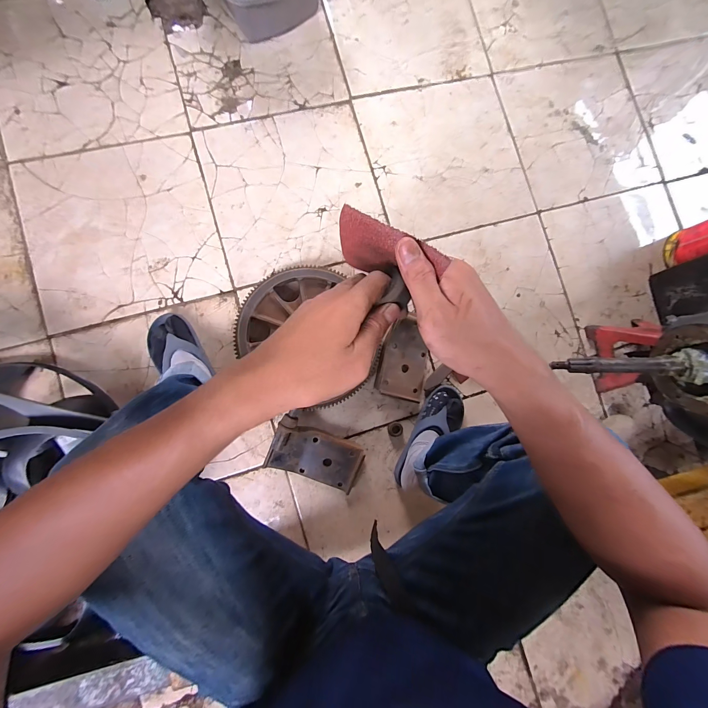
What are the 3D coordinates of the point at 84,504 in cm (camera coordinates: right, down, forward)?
(-15.6, 8.7, 17.4)

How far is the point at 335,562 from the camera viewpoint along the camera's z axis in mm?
463

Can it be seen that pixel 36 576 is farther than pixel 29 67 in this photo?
No

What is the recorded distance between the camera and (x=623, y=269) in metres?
0.810

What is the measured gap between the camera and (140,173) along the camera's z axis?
706 mm

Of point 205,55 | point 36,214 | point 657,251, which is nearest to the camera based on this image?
point 36,214

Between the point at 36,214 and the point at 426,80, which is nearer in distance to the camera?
the point at 36,214

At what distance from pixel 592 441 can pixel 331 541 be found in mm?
625

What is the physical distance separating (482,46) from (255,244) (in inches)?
32.42

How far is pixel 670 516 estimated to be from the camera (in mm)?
212

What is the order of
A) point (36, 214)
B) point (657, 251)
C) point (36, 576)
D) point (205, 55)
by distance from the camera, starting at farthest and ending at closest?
point (657, 251) → point (205, 55) → point (36, 214) → point (36, 576)

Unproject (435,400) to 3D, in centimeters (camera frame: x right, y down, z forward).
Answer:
(18.9, 10.7, 69.9)

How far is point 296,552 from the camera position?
0.407m

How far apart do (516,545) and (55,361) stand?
897mm

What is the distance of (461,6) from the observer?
813 millimetres

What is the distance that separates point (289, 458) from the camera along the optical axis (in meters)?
0.653

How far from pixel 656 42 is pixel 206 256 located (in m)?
1.418

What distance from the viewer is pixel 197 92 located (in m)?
0.741

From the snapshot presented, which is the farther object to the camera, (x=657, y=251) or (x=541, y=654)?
(x=657, y=251)

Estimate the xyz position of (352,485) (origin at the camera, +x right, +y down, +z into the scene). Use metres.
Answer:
(-0.002, 0.292, 0.672)

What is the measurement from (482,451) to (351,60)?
3.180 feet

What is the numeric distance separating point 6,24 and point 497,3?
4.000 feet

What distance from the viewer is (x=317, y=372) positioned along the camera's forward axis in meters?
0.194
